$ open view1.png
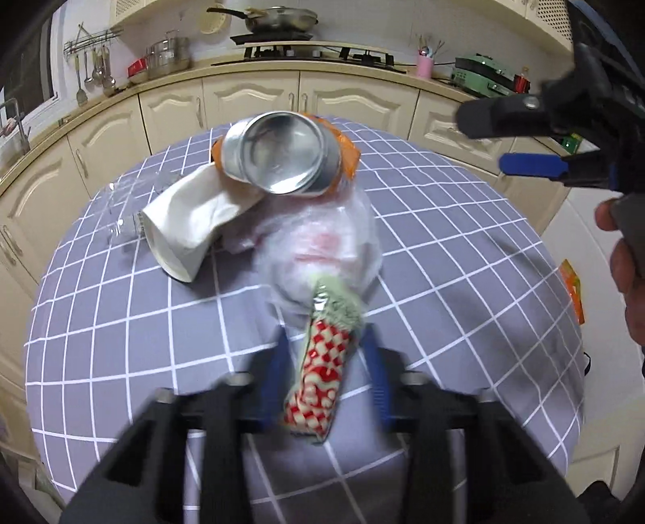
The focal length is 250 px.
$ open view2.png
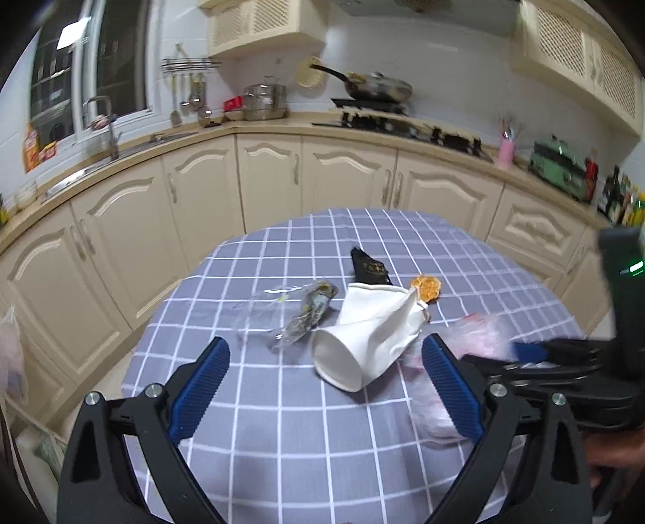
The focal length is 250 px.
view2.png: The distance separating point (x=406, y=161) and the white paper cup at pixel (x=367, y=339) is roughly 82.5 centimetres.
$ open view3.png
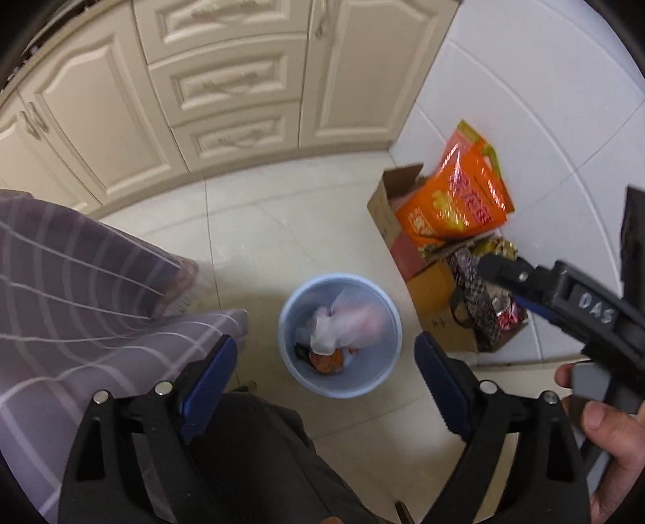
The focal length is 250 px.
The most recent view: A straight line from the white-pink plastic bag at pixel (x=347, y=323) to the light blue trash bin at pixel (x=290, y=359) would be 22.6 centimetres long.
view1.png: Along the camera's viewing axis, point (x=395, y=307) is 14.7 centimetres out.
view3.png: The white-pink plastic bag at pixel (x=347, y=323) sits 64.9 centimetres from the camera.
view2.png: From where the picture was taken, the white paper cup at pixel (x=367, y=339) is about 16.2 centimetres away.
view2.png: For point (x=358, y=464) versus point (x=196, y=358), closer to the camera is point (x=358, y=464).
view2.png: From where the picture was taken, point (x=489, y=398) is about 6.0 centimetres away.
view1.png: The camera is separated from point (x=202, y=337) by 12.5 centimetres.
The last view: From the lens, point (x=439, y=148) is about 70.0 centimetres away.
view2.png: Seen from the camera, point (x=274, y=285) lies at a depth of 27.7 centimetres.
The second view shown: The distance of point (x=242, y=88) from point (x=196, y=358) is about 202.7 centimetres.
